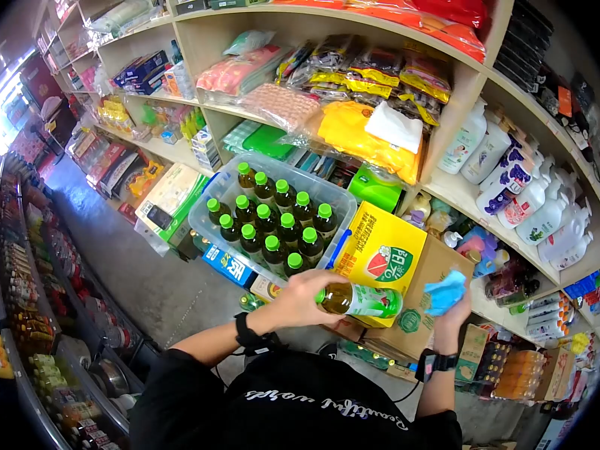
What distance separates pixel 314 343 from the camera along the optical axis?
1.33 m

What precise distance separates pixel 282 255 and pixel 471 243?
2.255 ft

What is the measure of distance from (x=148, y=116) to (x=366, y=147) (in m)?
1.35

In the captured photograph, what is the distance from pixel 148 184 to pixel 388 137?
3.825ft

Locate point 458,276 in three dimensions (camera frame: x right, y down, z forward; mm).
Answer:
(319, 103, 373)

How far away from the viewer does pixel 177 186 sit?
935 millimetres

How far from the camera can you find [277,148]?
0.83m

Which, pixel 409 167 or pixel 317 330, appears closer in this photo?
pixel 409 167

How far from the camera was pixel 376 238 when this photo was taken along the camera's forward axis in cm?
56.1

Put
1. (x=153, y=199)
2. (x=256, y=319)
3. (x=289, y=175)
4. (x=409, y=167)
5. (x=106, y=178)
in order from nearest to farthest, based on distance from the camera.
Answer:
1. (x=256, y=319)
2. (x=409, y=167)
3. (x=289, y=175)
4. (x=153, y=199)
5. (x=106, y=178)

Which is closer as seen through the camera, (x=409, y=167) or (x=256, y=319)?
(x=256, y=319)

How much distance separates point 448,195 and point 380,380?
4.066 ft

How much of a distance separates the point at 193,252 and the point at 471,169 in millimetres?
1223

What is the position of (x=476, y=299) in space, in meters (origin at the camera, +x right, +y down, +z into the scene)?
(0.779, 0.322, 0.745)

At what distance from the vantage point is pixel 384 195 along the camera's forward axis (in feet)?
2.12

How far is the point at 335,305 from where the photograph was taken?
0.39 meters

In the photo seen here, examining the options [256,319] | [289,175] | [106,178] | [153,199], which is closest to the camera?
[256,319]

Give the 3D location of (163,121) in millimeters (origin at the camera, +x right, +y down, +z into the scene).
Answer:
(-810, -626, 1096)

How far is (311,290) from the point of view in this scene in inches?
13.85

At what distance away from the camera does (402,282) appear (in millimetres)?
507

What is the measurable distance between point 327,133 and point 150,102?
1.24 m

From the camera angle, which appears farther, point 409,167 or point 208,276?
point 208,276

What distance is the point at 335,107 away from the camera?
24.14 inches
